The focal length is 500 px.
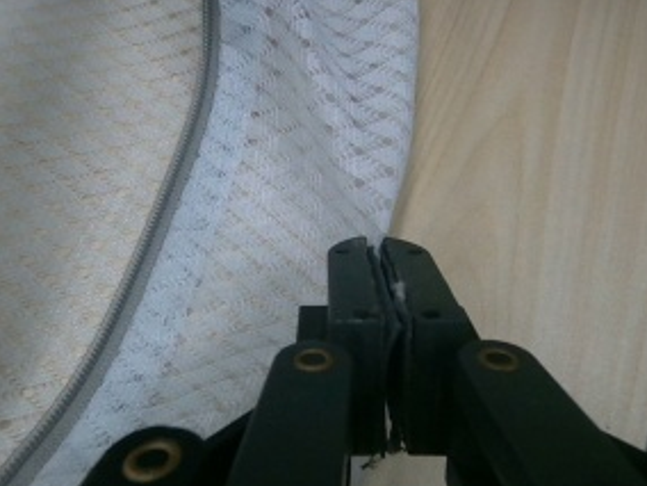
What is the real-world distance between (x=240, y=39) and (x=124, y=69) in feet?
0.103

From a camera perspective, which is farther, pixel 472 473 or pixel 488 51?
pixel 488 51

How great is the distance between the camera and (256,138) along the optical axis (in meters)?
0.127

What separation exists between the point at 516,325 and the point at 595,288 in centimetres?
2.3

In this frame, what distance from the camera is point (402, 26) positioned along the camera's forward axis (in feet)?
0.456

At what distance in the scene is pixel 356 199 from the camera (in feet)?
0.407

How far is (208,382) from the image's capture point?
108 mm

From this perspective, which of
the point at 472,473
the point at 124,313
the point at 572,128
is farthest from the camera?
the point at 572,128

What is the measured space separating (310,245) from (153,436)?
62mm

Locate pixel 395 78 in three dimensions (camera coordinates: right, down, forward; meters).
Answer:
(0.019, -0.044, 0.134)

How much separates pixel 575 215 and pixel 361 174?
0.056 metres

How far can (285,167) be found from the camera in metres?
0.126

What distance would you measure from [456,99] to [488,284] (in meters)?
0.052

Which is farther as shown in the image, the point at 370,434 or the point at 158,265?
the point at 158,265

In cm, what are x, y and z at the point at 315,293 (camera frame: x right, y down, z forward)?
(-0.2, 1.0, 9.9)

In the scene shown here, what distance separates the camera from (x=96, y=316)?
0.364 feet

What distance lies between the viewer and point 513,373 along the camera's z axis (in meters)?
0.067

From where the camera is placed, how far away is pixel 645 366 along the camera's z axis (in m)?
0.115

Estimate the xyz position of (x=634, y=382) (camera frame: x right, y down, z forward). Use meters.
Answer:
(0.073, 0.033, 0.114)

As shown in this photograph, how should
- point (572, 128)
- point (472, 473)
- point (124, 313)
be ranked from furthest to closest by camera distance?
point (572, 128), point (124, 313), point (472, 473)

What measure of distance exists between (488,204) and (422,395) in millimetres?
64

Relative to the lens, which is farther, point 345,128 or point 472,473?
point 345,128

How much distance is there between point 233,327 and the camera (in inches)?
4.45
